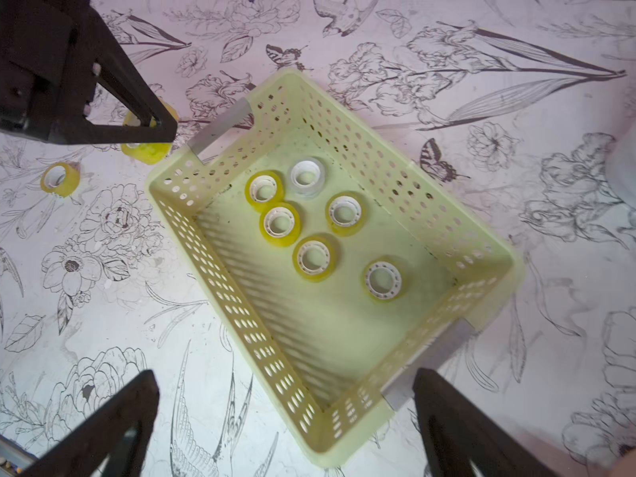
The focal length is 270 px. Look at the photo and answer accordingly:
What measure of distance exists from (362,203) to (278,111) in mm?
148

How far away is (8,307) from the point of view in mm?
314

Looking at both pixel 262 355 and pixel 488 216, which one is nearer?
pixel 262 355

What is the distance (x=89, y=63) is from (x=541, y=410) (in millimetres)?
412

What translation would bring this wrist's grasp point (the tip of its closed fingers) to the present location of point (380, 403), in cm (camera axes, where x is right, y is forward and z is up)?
(5.3, 10.0, -5.8)

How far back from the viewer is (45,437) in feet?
0.877

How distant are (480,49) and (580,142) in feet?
0.548

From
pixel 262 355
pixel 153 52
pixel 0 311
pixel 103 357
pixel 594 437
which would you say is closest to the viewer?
pixel 262 355

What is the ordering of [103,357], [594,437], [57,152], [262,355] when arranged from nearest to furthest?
[262,355] → [594,437] → [103,357] → [57,152]

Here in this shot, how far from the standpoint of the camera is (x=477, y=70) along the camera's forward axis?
38.3cm

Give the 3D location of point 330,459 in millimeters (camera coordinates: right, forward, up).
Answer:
(7, 185, -139)

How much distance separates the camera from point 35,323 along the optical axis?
306mm

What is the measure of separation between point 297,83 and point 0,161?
1.705ft

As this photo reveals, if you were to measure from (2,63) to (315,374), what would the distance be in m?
0.296

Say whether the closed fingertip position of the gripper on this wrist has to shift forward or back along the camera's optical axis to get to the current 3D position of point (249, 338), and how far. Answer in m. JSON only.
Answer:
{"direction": "forward", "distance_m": 0.132}

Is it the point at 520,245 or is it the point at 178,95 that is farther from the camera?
the point at 178,95

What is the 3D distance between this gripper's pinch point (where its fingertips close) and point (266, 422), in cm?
21.4

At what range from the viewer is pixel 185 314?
302mm

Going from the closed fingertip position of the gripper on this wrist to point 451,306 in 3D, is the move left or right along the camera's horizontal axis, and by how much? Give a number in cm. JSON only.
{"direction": "right", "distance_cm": 12.8}

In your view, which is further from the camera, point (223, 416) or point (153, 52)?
point (153, 52)

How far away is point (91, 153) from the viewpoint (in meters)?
0.384

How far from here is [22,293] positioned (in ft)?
1.044

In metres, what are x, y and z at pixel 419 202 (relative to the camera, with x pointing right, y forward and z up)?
(0.097, 0.274, 0.032)

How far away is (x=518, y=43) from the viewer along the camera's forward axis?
392 mm

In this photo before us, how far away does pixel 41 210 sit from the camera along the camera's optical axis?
1.170 ft

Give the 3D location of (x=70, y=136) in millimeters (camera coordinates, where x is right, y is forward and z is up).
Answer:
(-134, 129, 51)

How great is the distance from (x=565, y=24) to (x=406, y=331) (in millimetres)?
442
